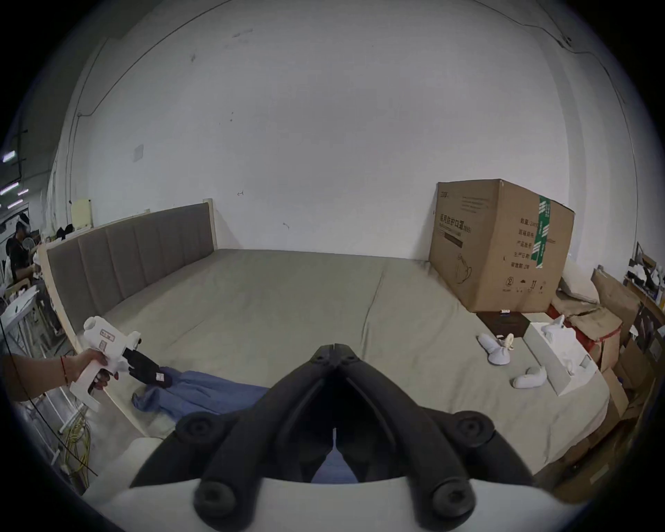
**Question:** What is the distance between the camera and the spot at pixel column 473, row 177 in cm? Roughly is fine. Digits only.
**Answer:** 95

**Question:** What is the distance between the camera and the spot at pixel column 434, row 251 in cm? Roughly is fine. Digits only.
**Answer:** 108

**Question:** What is the distance between the camera and the spot at pixel column 387, row 236 in cm? Roughly is fine. Digits only.
**Answer:** 118

**Question:** What is the distance between the camera and the spot at pixel column 474, row 380 in cm? Roughly is fine. Digits only.
**Answer:** 34

**Question:** What is the distance between the camera and the spot at pixel column 379, row 313 in cm? Roughly is fine. Digits only.
**Answer:** 63

**Question:** What is the distance between the camera and the spot at pixel column 386, row 238 in cm? Roughly is fine. Digits only.
**Answer:** 118

